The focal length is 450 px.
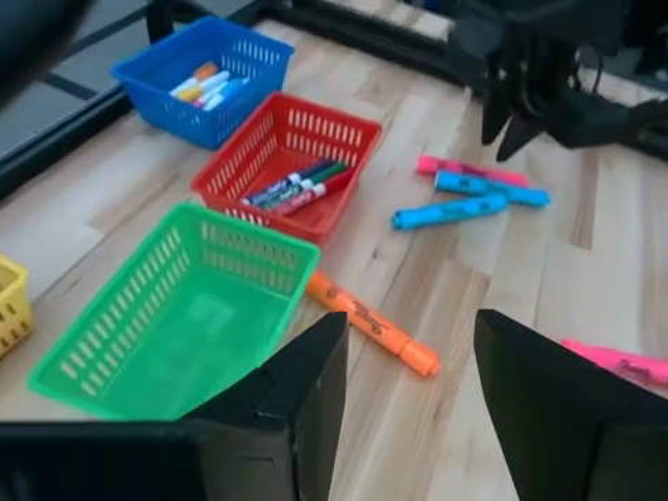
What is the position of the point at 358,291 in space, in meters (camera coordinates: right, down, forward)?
(0.021, 0.034, 0.372)

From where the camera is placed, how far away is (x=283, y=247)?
0.33 meters

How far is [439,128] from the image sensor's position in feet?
1.73

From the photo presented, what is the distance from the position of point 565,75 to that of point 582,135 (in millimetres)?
52

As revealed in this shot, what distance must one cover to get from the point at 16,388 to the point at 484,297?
34.4 cm

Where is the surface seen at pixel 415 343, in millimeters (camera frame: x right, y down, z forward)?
(61, 68, 329)

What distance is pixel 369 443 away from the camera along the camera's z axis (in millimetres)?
296

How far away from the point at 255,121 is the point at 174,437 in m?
0.41

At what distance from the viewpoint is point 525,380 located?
0.251ft

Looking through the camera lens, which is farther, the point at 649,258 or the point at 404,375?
the point at 649,258

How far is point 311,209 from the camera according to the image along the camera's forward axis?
0.42 metres

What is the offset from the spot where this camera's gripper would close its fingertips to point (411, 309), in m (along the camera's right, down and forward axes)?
(0.044, 0.028, 0.257)

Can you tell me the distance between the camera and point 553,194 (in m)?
0.47

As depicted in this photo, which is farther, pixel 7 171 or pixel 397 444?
pixel 7 171

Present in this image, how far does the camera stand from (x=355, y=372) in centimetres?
32.7

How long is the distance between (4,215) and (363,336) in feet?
1.01

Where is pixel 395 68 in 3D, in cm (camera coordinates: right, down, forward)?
(8.5, -24.5, 60.5)

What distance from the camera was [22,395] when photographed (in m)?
0.30

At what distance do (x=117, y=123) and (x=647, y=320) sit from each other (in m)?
0.54

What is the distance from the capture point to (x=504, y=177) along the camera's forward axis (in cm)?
46.2

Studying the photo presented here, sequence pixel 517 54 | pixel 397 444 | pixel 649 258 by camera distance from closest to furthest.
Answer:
pixel 397 444 < pixel 517 54 < pixel 649 258

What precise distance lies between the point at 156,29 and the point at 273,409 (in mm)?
641

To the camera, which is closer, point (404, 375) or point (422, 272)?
point (404, 375)

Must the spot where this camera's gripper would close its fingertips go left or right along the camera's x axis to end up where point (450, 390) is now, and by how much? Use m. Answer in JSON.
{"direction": "right", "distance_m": 0.066}

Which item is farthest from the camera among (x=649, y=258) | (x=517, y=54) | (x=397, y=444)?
(x=649, y=258)

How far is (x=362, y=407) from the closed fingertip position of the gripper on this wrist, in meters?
0.22

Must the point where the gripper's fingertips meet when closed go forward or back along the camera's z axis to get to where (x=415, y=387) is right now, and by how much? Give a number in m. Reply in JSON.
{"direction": "forward", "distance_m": 0.215}
